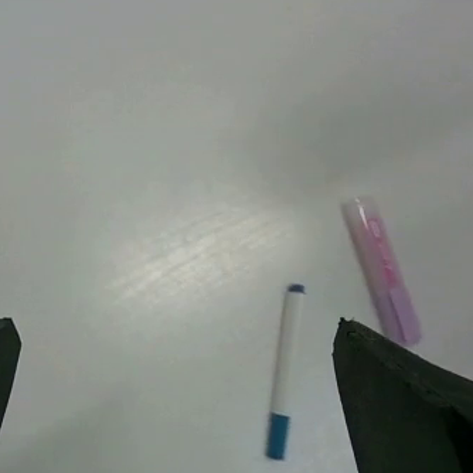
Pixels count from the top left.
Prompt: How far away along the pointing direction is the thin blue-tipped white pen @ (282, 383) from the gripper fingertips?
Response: 10.5 centimetres

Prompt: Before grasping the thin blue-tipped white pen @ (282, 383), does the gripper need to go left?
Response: no

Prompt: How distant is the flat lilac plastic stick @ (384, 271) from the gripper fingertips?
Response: 30.2 centimetres

